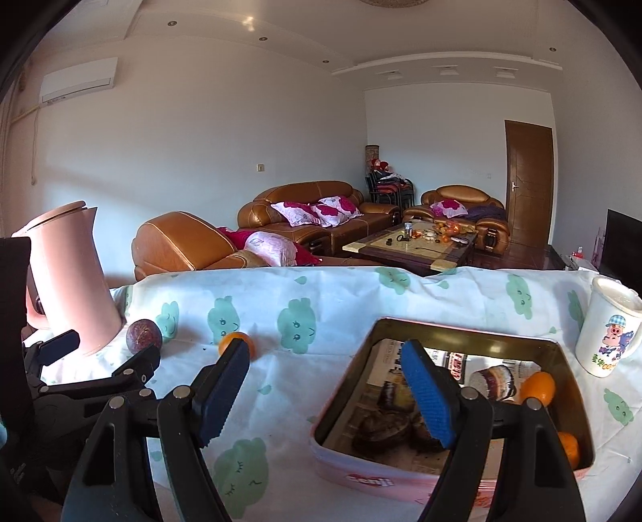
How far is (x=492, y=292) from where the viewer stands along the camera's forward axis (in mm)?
252

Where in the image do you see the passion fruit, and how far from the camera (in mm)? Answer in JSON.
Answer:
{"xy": [145, 336], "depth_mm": 223}

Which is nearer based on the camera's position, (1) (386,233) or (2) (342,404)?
(2) (342,404)

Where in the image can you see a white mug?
(606, 333)

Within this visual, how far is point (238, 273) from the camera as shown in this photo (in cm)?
31.4

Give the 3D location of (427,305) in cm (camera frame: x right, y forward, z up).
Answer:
(11.3, 25.3, -3.2)

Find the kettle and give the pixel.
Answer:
(68, 281)

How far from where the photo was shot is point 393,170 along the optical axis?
4.120m

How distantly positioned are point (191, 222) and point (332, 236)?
4.684 ft

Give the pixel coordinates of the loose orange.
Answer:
[227, 341]

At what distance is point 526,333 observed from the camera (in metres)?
0.224

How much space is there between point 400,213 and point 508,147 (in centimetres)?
231.7

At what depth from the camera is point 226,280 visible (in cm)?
30.5

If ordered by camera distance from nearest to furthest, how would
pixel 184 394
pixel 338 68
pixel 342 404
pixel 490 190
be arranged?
pixel 184 394 → pixel 342 404 → pixel 338 68 → pixel 490 190

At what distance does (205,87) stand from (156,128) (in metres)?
0.714

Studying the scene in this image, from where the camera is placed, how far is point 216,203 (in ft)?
7.656

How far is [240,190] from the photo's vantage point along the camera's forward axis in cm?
251.6

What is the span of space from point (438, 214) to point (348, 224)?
142.7 cm

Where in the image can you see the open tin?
[348, 397]

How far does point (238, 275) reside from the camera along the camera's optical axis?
310 mm

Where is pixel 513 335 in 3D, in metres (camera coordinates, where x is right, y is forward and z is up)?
(0.181, 0.179, -0.057)

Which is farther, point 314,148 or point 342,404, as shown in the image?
point 314,148
